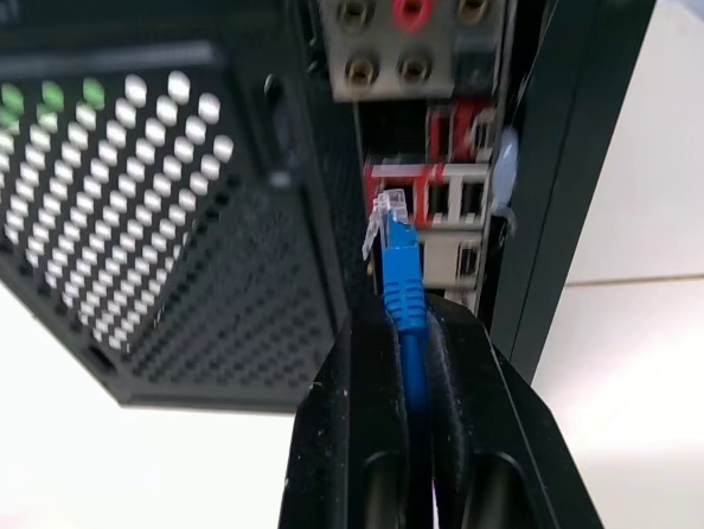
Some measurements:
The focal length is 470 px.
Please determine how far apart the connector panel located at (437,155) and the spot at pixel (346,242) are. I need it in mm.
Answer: 38 mm
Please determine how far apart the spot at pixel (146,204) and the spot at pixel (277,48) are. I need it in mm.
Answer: 62 mm
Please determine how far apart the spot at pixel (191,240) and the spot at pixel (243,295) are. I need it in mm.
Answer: 29 mm
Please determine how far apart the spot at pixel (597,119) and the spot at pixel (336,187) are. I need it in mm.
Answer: 66 mm
